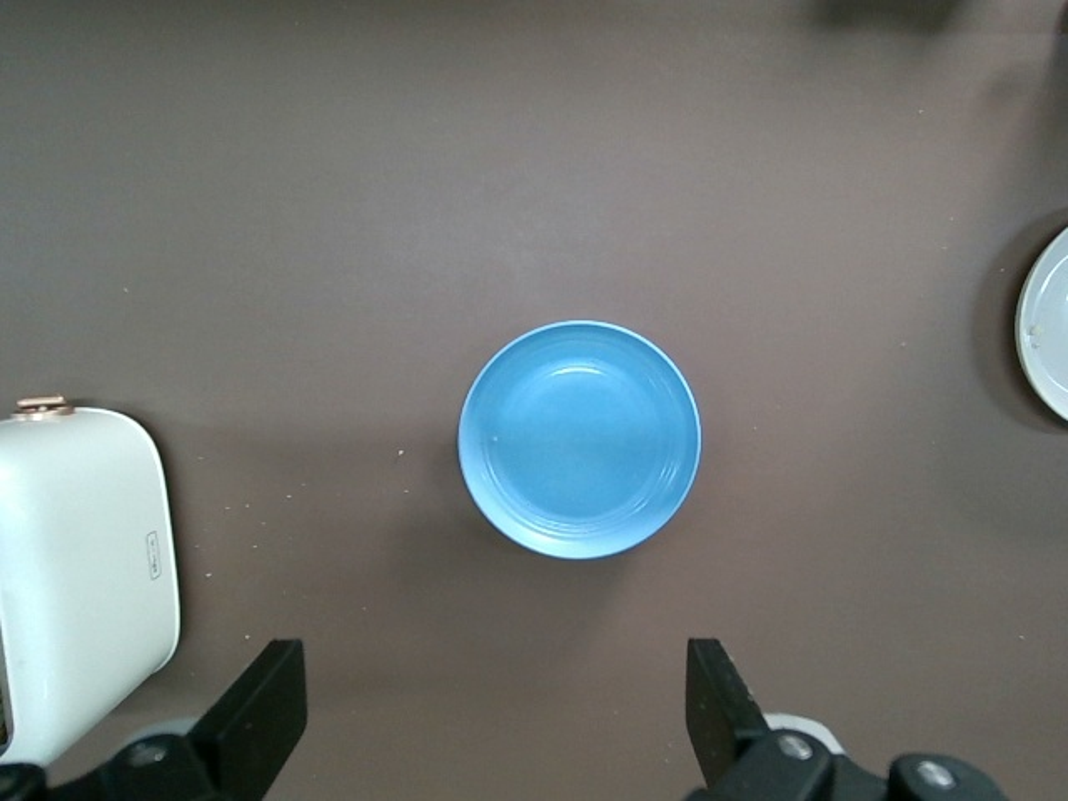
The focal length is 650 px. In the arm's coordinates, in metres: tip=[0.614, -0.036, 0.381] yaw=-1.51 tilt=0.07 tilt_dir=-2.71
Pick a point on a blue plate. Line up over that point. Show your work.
Blue plate: pixel (579, 426)
Where the gripper would land: (515, 412)
Gap right in the image ≈ 0.053 m
Gap up in the image ≈ -0.013 m
Image right, in the arm's axes = (cos(yaw), sin(yaw)) = (cos(-1.51), sin(-1.51)) = (0.061, -0.998)
Image up, in the arm's axes = (-sin(yaw), cos(yaw)) = (0.998, 0.061)
Move = gap right * image right + gap up * image up = 0.053 * (0.061, -0.998) + (-0.013) * (0.998, 0.061) = (-0.010, -0.054) m
Target = tip + move = (0.614, -0.036) + (-0.010, -0.054) = (0.604, -0.090) m
Distance to move = sqrt((-0.010)^2 + (-0.054)^2) = 0.055 m
Lined up already (within 0.02 m)? 0.055 >= 0.02, so no
